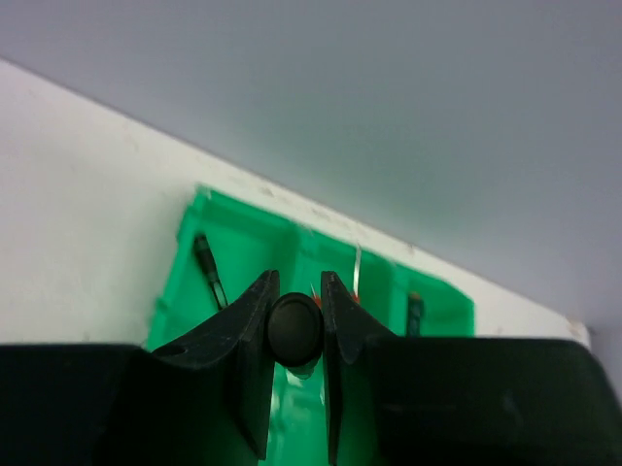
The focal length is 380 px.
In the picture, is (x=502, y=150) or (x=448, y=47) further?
(x=502, y=150)

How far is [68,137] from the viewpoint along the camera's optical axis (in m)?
0.382

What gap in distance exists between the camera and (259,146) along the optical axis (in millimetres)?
436

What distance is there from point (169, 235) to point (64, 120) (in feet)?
0.517

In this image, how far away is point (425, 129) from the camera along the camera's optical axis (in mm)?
378

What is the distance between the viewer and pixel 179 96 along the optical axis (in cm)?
38.9

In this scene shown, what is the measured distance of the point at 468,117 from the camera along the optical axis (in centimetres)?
35.7

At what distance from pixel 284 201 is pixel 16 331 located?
0.300 metres

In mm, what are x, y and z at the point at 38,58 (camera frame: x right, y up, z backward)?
(-275, 179, -374)

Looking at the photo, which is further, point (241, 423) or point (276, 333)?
point (276, 333)

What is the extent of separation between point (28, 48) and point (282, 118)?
0.254 m

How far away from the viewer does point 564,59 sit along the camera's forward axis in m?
0.294

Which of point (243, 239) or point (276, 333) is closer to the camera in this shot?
point (276, 333)

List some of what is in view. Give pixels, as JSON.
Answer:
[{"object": "tray", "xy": [185, 282]}]

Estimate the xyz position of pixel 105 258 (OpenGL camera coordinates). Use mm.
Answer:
(-200, -20, -363)

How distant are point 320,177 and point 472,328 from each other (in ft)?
0.872

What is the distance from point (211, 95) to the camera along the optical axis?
0.383 m

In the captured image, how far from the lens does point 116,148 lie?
1.321 feet
